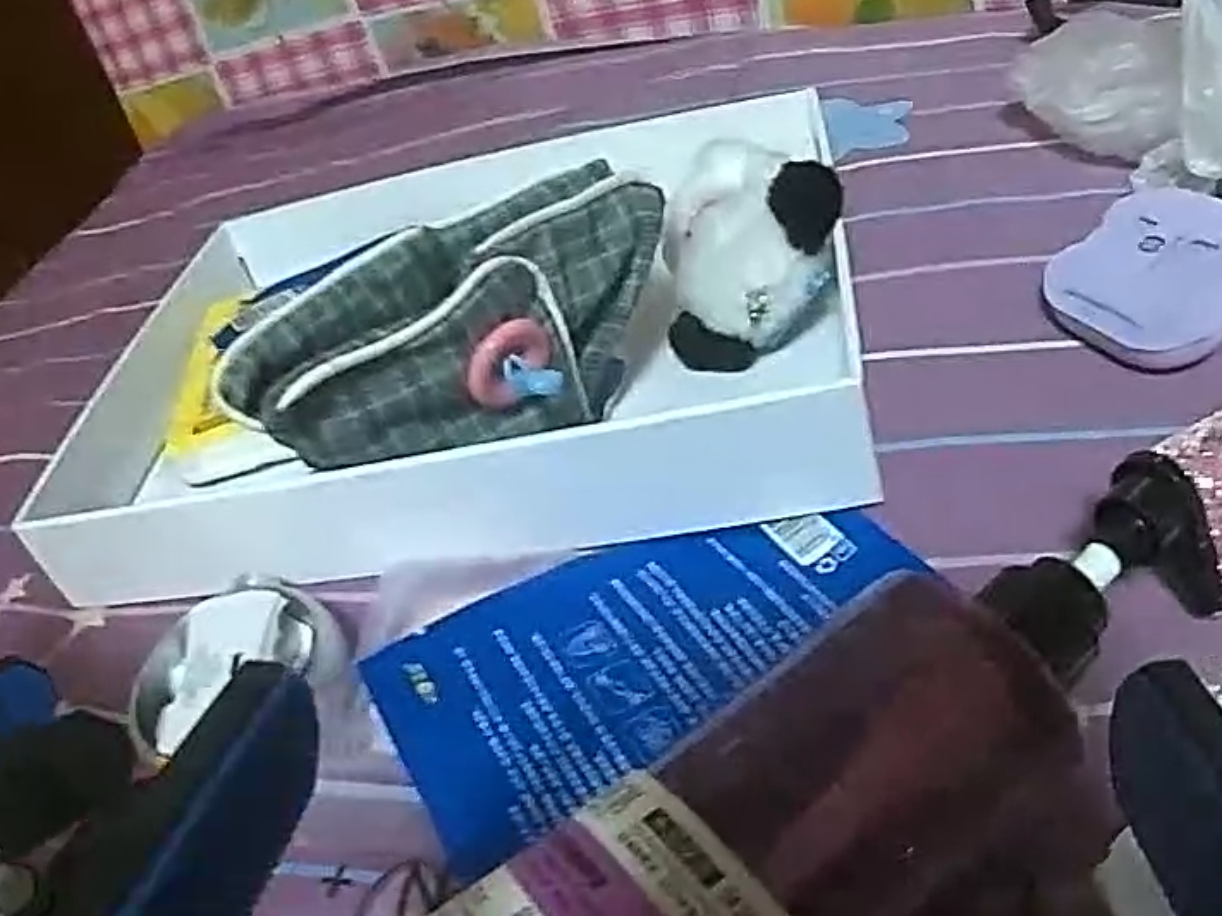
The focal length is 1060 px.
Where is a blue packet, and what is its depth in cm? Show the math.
Location: (581, 669)
Edge pixels: (408, 772), (888, 536)
Span in pixels = sqrt((888 - 408)**2 + (772 - 536)**2) = 535 px
Actual span ~ 12.7 cm
Depth = focal length * actual span / span in pixels = 1060 * 12.7 / 535 = 25.2 cm
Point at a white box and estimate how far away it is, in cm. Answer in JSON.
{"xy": [696, 452], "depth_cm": 25.5}
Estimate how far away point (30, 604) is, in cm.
31.3
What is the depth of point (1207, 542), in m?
0.200
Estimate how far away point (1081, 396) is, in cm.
28.2
